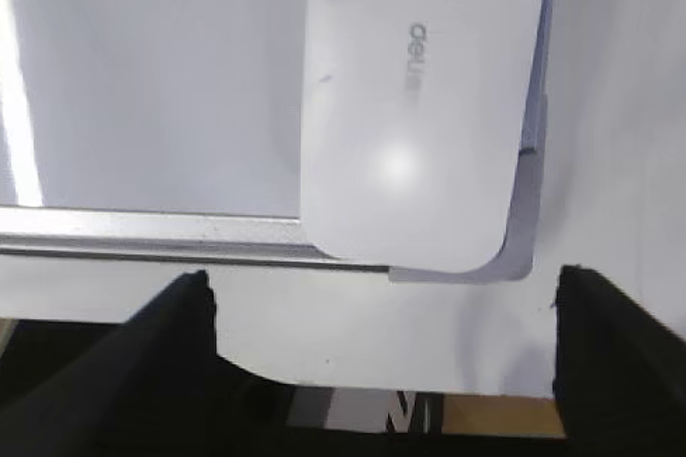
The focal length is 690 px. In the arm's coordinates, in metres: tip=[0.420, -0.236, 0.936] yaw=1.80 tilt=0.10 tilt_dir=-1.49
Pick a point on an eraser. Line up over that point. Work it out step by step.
Eraser: pixel (419, 54)
Where the gripper would land: (404, 151)
Offset right in the image ≈ 0.003 m
Offset up in the image ≈ 0.028 m
Image right, in the arm's axes = (cos(yaw), sin(yaw)) = (cos(1.80), sin(1.80)) = (-0.227, 0.974)
Image up, in the arm's axes = (-sin(yaw), cos(yaw)) = (-0.974, -0.227)
Move = offset right · image right + offset up · image up = 0.003 · (-0.227, 0.974) + 0.028 · (-0.974, -0.227) = (-0.028, -0.003) m
Goal = tip + move = (0.420, -0.236) + (-0.028, -0.003) = (0.392, -0.239) m
Distance to move = √((-0.028)² + (-0.003)²) = 0.028 m
Lined up before the move (within 0.02 m)? 0.028 ≥ 0.02, so no
